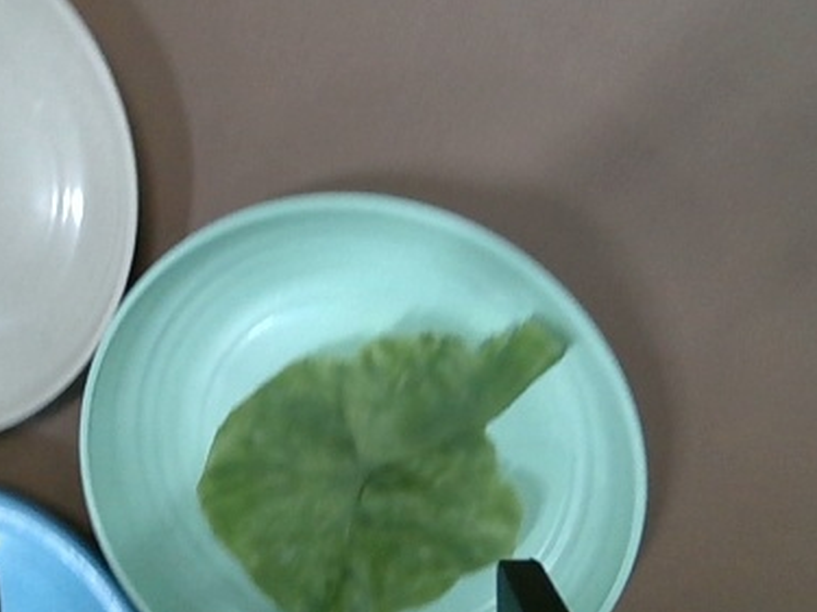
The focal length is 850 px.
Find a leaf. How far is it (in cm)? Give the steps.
Position in the image: (364, 471)
Edge pixels: (363, 343), (430, 602)
Span in pixels = √((430 - 363)² + (602 - 343)²) = 268 px
Actual span ≈ 9.4 cm
Depth = focal length × actual span / span in pixels = 850 × 9.4 / 268 = 29.8 cm
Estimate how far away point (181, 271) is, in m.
0.285
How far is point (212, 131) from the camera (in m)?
0.306
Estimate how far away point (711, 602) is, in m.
0.299
